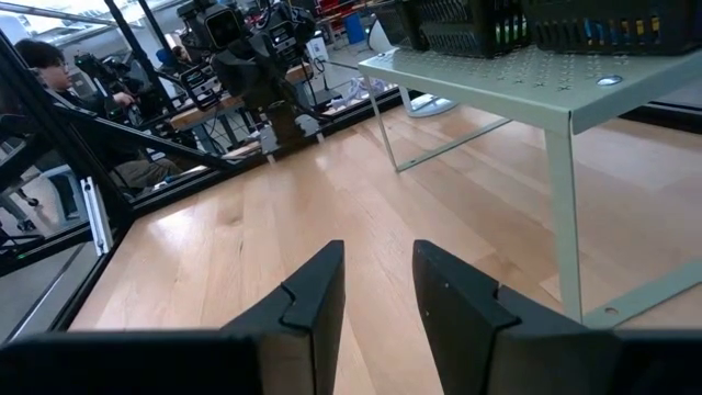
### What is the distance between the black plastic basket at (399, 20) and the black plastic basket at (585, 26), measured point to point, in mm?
210 millimetres

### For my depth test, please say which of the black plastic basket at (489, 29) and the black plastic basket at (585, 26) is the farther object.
Probably the black plastic basket at (489, 29).

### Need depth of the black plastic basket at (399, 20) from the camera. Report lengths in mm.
The black plastic basket at (399, 20) sits about 361 millimetres away.

